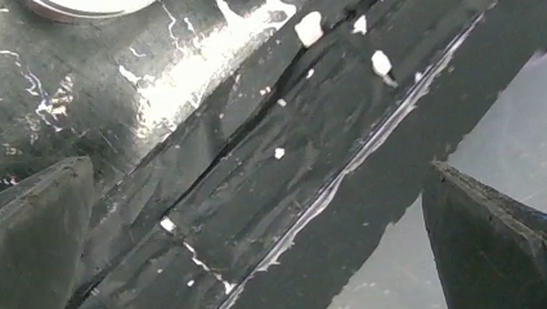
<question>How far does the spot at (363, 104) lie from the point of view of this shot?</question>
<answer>approx. 35.8 centimeters</answer>
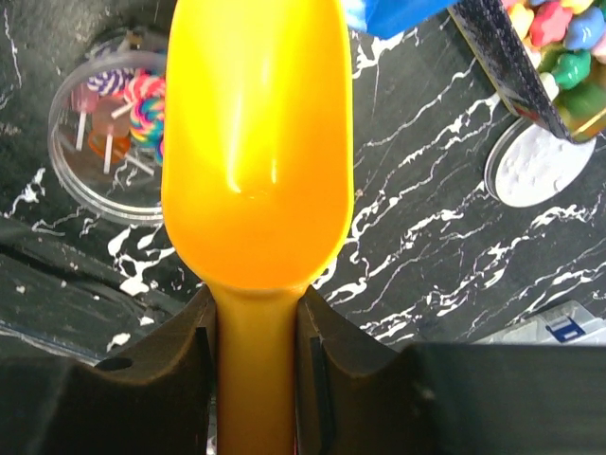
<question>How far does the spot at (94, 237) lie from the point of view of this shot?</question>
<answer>approx. 27.1 centimeters</answer>
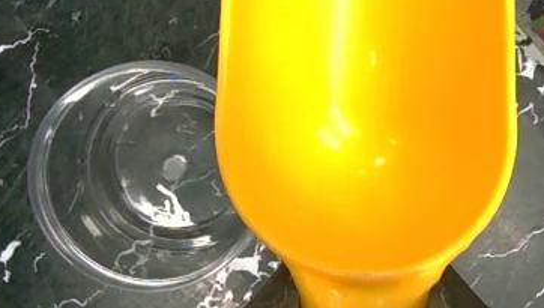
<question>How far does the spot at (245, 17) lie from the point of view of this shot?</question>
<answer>approx. 13.5 centimeters</answer>
